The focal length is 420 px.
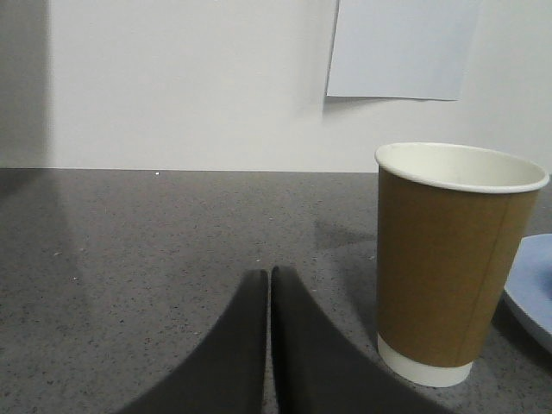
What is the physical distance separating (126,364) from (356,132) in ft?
1.548

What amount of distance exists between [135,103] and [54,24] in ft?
0.449

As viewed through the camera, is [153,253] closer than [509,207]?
No

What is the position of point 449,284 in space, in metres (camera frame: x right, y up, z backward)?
(0.096, -0.050, -0.228)

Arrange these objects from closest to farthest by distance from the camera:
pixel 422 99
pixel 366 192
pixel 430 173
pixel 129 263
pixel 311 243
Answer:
pixel 430 173 < pixel 129 263 < pixel 311 243 < pixel 366 192 < pixel 422 99

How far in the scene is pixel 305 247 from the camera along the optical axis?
417 millimetres

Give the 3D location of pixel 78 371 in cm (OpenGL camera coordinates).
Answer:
(-11.2, -10.7, -25.5)

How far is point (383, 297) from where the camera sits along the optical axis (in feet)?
0.873

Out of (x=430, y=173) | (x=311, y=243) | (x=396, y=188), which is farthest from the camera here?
(x=311, y=243)

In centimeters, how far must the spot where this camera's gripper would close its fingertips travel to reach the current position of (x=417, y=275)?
14.2

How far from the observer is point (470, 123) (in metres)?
0.641

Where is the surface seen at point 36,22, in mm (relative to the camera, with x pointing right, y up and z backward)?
(-298, 215, -555)

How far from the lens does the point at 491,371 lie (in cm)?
26.8

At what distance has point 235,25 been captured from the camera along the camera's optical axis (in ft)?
1.889

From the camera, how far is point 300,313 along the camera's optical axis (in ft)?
0.298

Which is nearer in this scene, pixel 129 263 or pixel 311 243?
pixel 129 263

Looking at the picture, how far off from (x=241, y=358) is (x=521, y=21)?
0.682m

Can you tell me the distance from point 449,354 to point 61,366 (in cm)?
22.8

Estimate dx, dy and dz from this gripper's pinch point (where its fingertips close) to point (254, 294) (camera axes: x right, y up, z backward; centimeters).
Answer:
(-0.3, 0.6, 2.2)

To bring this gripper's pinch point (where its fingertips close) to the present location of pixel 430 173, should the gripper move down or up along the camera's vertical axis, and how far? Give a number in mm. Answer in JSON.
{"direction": "up", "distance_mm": 41}

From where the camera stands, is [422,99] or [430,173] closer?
[430,173]

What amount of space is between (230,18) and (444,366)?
1.593 feet

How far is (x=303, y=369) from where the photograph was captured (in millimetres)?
71

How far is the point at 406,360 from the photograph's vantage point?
0.263 meters

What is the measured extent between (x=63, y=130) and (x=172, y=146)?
5.97 inches

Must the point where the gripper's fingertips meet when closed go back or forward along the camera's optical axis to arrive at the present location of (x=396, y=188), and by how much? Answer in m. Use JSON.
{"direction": "forward", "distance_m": 0.109}

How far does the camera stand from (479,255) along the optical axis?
0.217 m
